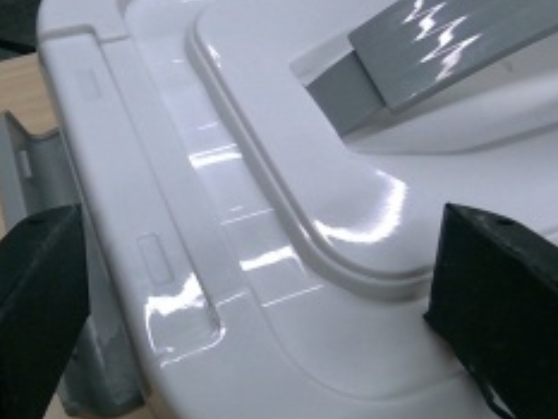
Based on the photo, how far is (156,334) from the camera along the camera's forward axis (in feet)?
0.277

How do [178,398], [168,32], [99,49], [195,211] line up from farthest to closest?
1. [168,32]
2. [99,49]
3. [195,211]
4. [178,398]

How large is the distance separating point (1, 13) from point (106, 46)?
4.746ft

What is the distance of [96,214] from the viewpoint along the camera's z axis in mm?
96

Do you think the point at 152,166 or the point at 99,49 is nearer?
the point at 152,166

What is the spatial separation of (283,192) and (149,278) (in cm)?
3.7

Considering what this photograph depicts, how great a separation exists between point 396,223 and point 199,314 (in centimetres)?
4.7

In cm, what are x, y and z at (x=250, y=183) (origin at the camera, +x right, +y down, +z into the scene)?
(-0.7, -0.6, 11.8)

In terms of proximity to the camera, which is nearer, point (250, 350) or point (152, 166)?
point (250, 350)

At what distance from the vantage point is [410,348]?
0.315ft

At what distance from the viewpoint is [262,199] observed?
11.5 centimetres

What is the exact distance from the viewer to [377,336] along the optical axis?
97 mm

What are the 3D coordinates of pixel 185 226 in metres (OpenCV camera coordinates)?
(-0.018, 0.003, 0.098)

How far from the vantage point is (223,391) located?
3.20 inches

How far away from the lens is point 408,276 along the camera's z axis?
10.2 cm

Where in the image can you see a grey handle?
[523,8]

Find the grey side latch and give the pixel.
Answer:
(29,166)

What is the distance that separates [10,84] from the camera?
29.8 cm
